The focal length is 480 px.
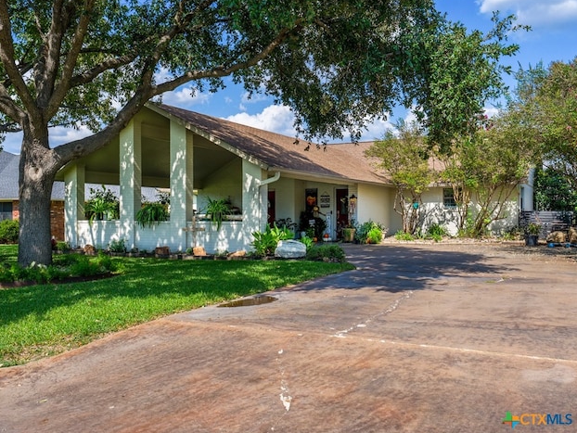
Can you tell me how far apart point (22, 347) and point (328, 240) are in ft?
53.8

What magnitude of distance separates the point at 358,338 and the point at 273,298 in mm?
3046

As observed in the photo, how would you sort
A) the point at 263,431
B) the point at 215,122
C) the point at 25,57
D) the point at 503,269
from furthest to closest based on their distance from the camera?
1. the point at 215,122
2. the point at 25,57
3. the point at 503,269
4. the point at 263,431

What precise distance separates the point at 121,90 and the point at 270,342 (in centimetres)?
1236

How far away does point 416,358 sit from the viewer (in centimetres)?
474

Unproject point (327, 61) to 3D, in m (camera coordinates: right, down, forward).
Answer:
(0.94, -3.70, 11.40)

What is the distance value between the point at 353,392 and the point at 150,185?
20645 mm

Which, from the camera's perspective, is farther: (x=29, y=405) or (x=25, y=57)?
(x=25, y=57)

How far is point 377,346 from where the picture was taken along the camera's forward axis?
5177mm

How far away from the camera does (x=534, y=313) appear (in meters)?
6.70

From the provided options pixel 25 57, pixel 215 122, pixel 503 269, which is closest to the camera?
pixel 503 269

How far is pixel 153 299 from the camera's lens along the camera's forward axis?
25.0ft

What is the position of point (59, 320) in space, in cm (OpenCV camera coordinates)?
(-308, 140, 642)

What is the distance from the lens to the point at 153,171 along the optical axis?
21.7 metres

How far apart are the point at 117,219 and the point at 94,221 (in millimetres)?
893

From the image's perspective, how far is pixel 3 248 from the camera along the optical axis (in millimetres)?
20270

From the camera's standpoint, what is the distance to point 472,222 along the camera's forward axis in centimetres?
2183

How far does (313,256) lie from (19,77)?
823 centimetres

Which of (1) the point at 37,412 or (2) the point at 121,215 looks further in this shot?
(2) the point at 121,215

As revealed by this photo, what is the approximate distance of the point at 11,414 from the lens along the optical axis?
3820mm

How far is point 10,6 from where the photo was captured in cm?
1136

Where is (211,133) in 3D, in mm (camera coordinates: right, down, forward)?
(-2385, -2600, 14864)

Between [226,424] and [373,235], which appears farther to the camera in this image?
[373,235]
